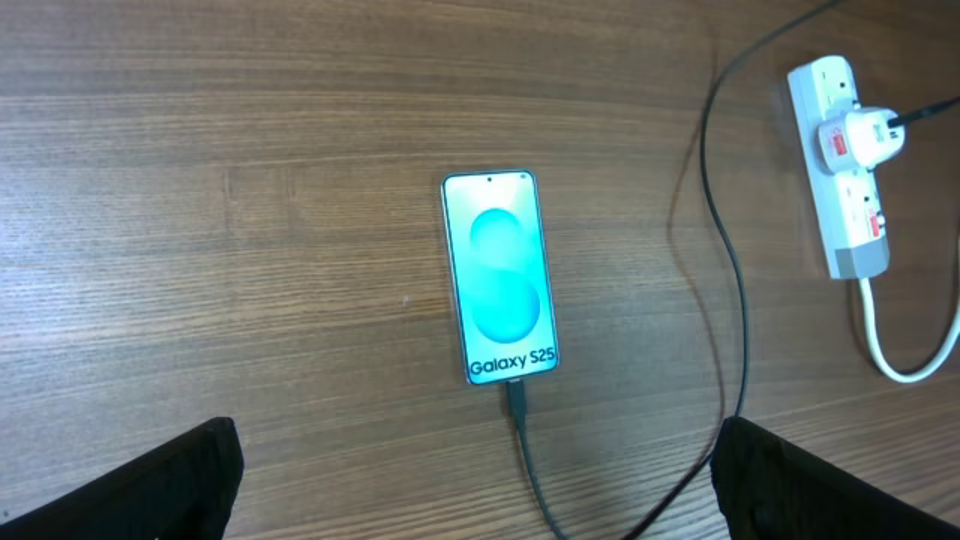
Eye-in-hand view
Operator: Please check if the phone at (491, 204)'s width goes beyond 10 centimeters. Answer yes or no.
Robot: no
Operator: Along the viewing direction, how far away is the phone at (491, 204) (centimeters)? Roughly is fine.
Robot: 34 centimeters
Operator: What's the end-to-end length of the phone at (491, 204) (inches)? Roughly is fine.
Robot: 6 inches
